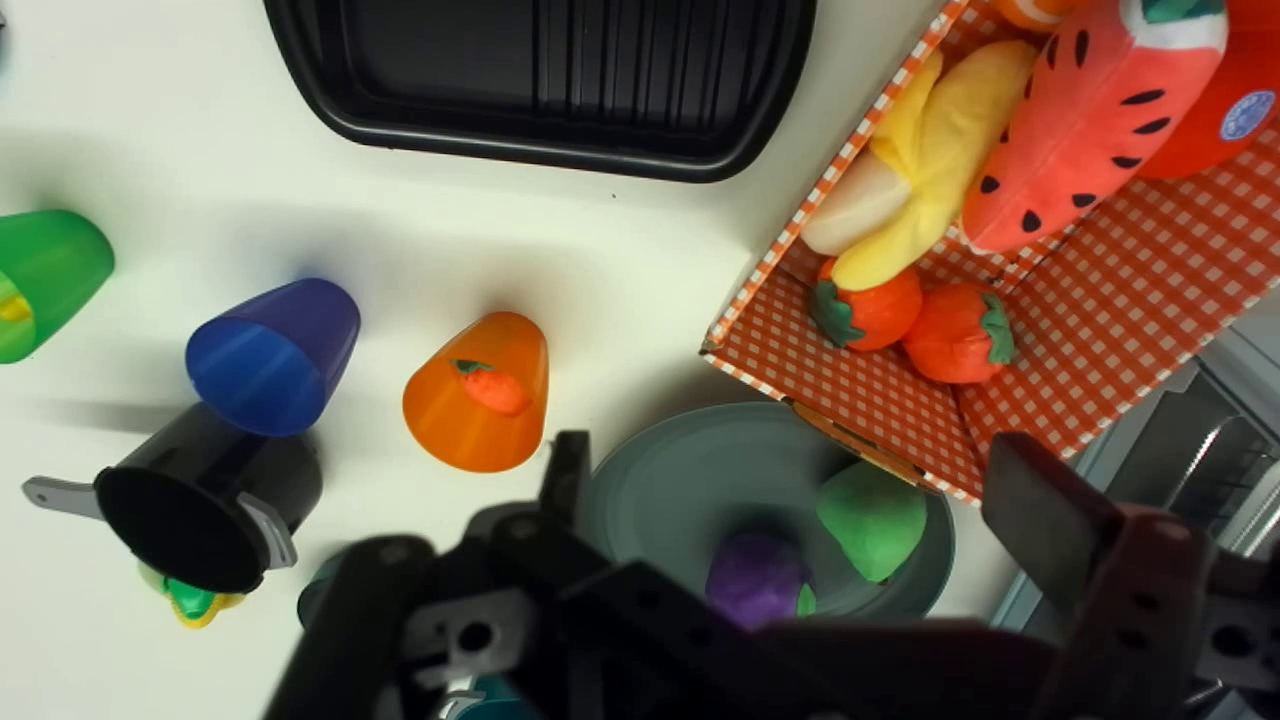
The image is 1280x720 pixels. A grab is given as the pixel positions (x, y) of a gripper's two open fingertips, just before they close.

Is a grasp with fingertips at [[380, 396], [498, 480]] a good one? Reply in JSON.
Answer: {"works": false, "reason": "slips"}

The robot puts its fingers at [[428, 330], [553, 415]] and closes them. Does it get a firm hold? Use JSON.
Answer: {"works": true}

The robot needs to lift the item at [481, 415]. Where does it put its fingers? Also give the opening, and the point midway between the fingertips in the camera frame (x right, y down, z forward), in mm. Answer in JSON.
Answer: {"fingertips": [[421, 343], [560, 408]], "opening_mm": 90, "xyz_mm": [-90, 9, 440]}

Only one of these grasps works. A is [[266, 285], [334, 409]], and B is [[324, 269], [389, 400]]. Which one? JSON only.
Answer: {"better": "A", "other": "slips"}

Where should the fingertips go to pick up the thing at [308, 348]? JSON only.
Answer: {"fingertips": [[208, 303], [339, 406]]}

